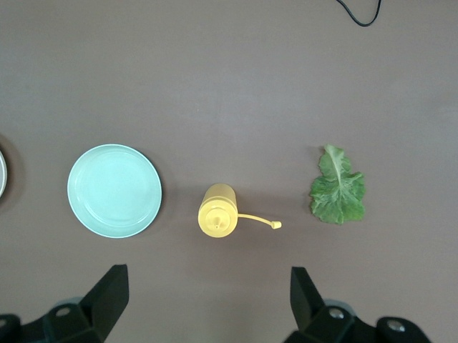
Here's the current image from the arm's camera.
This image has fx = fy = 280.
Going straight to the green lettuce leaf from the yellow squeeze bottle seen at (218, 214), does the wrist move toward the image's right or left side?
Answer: right
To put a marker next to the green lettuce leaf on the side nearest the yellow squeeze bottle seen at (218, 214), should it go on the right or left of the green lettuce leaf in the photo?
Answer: left
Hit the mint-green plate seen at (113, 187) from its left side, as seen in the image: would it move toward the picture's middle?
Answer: yes
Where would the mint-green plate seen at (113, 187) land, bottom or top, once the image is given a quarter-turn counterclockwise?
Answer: bottom
